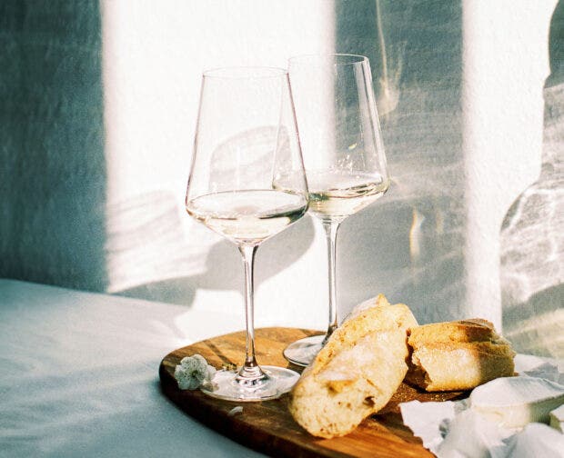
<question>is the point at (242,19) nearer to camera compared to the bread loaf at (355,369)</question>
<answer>No</answer>
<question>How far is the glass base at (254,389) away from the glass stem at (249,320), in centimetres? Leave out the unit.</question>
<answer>4.8</answer>
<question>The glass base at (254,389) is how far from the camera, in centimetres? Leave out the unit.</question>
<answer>84.7</answer>
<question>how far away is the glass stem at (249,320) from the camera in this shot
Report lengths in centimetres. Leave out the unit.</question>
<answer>85.2</answer>
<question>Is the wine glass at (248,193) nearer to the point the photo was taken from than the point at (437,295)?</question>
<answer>Yes</answer>
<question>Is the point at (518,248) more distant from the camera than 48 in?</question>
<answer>No</answer>
